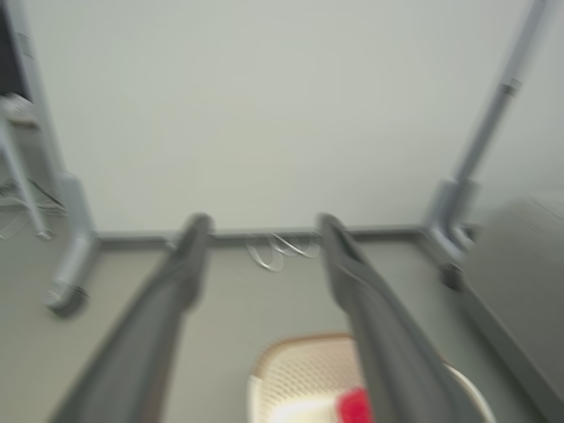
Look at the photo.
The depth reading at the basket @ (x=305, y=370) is 46.6 centimeters.
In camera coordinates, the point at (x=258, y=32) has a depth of 50.7 centimeters.
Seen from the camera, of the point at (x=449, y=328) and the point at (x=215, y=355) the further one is the point at (x=449, y=328).
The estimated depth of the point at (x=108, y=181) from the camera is 61.6 centimeters.
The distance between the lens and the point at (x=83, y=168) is 59.0 centimeters.
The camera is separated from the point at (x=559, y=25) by 59.1 centimeters.
